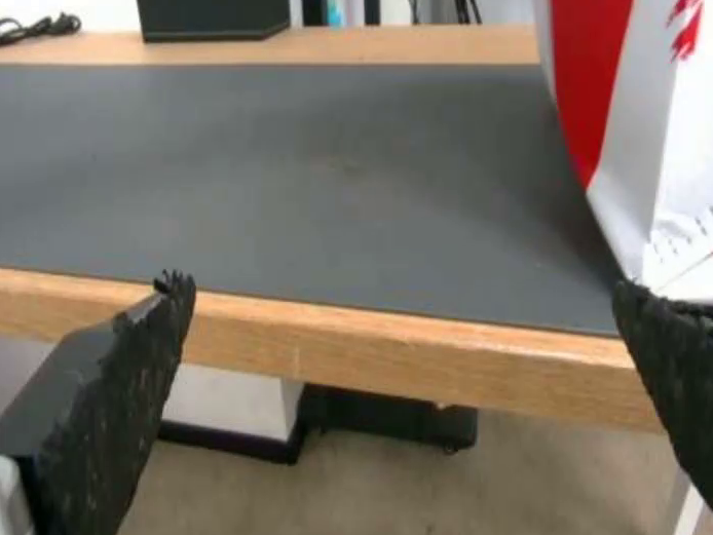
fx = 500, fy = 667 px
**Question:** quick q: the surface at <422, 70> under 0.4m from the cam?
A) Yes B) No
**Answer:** B)

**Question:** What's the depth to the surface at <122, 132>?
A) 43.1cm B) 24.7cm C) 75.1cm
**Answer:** A)

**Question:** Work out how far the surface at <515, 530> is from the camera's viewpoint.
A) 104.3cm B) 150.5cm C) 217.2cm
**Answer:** A)

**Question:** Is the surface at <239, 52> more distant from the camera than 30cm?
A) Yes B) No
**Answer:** A)

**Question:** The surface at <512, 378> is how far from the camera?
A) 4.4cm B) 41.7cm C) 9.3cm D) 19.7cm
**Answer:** D)

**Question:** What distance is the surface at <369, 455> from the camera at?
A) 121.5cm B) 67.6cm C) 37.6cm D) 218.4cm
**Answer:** A)

